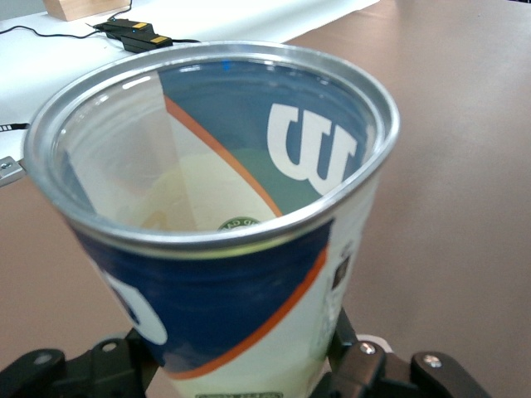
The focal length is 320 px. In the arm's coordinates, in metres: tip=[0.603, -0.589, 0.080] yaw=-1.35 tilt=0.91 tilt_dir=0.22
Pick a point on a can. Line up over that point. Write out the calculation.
Can: at (249, 274)
Where the gripper would land: (254, 376)
Gap right in the picture ~ 0.007 m
Gap up in the picture ~ -0.037 m (measured parallel to the ground, though from here the point appears above the landing spot)
Picture right, in the arm's axes = (cos(yaw), sin(yaw)) = (cos(-1.35), sin(-1.35)) = (0.219, -0.976)
Picture up, in the arm's axes = (-sin(yaw), cos(yaw)) = (0.976, 0.219)
Move = gap right * picture right + gap up * picture up = 0.007 * (0.219, -0.976) + (-0.037) * (0.976, 0.219) = (-0.035, -0.015) m
Target = tip + move = (0.603, -0.589) + (-0.035, -0.015) = (0.568, -0.604) m
Length of the move = sqrt((-0.035)**2 + (-0.015)**2) = 0.038 m
Lined up to begin with (within 0.02 m)? 0.038 >= 0.02, so no
